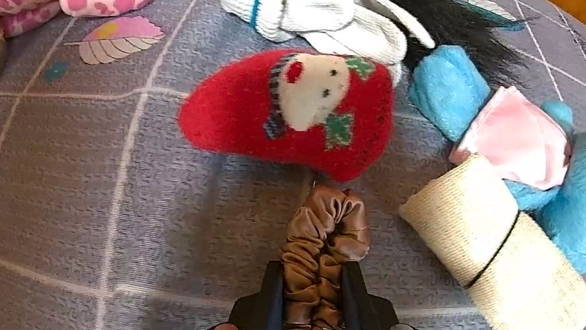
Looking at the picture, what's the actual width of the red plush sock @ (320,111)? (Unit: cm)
4.8 centimetres.
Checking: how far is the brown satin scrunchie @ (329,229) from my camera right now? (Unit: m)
0.114 metres.
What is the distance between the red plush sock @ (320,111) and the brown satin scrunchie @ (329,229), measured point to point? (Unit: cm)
4.7 centimetres.
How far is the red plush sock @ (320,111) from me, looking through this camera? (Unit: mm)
127 millimetres.
